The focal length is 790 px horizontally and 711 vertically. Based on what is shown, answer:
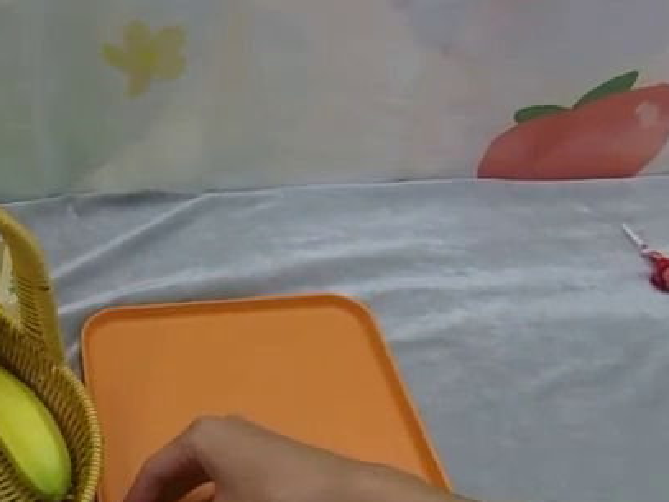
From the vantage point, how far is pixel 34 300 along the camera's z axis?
43.8 cm

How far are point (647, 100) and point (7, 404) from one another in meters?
0.578

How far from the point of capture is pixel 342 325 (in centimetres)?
61.8

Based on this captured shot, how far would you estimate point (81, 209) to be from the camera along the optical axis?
2.191 feet

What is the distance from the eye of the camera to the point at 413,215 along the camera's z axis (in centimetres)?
73.7

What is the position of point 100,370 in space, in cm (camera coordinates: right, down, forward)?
(-16.1, 9.6, 55.2)

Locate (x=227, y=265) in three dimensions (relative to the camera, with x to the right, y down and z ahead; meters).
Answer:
(-0.084, 0.013, 0.650)

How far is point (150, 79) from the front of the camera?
1.937 feet

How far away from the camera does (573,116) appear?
29.51 inches

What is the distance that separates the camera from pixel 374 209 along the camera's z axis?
0.733 metres

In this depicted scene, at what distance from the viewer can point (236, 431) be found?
42.0 centimetres

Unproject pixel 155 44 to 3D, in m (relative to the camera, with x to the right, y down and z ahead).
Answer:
(-0.124, -0.167, 0.567)

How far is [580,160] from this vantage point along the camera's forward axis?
2.619 ft
